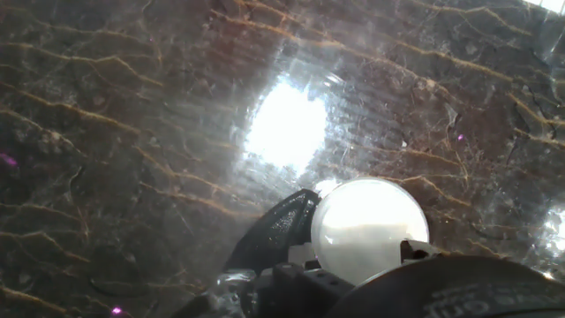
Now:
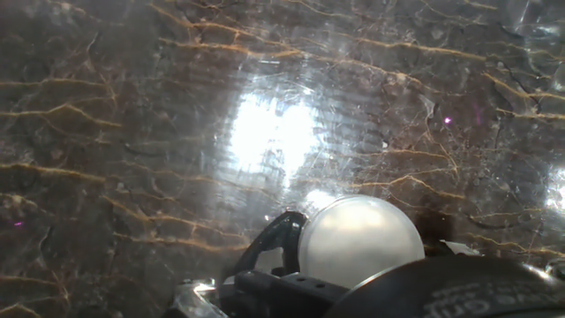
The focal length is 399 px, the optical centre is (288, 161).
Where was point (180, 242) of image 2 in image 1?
[200, 201]
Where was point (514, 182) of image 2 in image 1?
[518, 199]
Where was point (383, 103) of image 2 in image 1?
[409, 105]
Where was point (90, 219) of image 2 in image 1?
[120, 166]
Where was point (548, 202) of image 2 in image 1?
[547, 223]
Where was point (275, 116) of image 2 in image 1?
[307, 100]
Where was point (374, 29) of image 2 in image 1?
[413, 35]
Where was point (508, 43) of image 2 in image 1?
[536, 69]
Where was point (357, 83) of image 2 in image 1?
[389, 82]
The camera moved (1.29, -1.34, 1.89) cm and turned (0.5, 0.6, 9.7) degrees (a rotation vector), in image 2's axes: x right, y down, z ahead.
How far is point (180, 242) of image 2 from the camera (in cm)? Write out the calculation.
In image 1: (200, 201)
Lens distortion: small
Without the rotation = (200, 201) rotated by (-0.5, -0.6, -9.7) degrees = (204, 219)
Disparity in x = 204 − 180 = 24 px
Pixels from centre = 204 − 288 = -84 px
Depth = (focal length × move right − pixels from centre × move ahead) ÷ disparity = (399 × 1.29 − (-84) × 1.89) ÷ 24 = (514.71 − (-158.76)) ÷ 24 = 673.47 ÷ 24 = 28.1 cm
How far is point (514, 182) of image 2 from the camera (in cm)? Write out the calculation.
In image 1: (518, 199)
Lens distortion: small
Without the rotation = (518, 199) rotated by (-0.5, -0.6, -9.7) degrees = (516, 164)
Disparity in y = 164 − 182 = -18 px
Pixels from centre = 164 − 161 = 3 px
Depth = (focal length × move down − pixels from centre × move ahead) ÷ disparity = (399 × (-1.34) − 3 × 1.89) ÷ (-18) = (-534.66 − 5.67) ÷ (-18) = -540.33 ÷ (-18) = 30.0 cm
